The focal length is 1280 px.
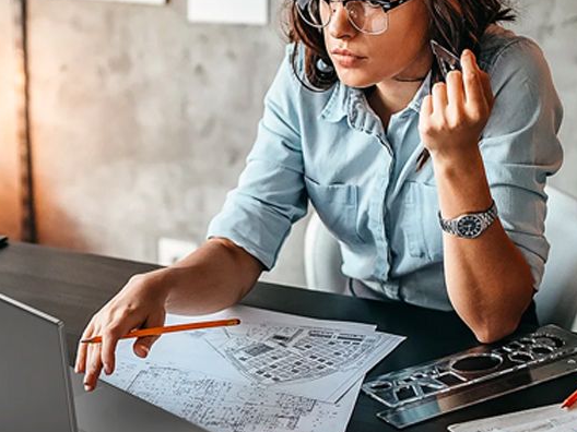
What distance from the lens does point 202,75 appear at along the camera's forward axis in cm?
310

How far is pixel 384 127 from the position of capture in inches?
74.6

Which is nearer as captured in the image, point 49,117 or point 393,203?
point 393,203

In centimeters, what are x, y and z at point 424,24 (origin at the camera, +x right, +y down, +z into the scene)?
(19, -26, 178)

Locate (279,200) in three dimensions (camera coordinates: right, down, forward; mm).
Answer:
(-14, -24, 1926)

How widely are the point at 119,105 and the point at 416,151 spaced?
1.48m

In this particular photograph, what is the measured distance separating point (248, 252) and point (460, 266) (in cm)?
33

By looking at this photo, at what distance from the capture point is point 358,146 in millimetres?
1893

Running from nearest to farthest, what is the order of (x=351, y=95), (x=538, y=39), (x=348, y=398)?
(x=348, y=398) → (x=351, y=95) → (x=538, y=39)

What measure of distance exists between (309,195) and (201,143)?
3.98 feet

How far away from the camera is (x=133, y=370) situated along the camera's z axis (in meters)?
1.52

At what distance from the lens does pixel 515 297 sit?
163 centimetres

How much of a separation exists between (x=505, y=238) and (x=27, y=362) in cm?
77

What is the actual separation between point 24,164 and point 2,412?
2.24m

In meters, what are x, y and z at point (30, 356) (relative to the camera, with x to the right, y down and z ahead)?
(-0.22, 0.12, 1.08)

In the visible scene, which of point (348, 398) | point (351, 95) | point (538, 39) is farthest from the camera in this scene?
point (538, 39)

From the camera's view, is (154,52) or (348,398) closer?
(348,398)

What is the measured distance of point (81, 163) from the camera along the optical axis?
3290mm

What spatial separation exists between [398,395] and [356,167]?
1.74ft

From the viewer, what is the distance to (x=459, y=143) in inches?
63.2

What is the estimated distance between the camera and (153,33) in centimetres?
311

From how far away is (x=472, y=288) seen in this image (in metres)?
1.61

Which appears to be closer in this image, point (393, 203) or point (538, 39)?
point (393, 203)
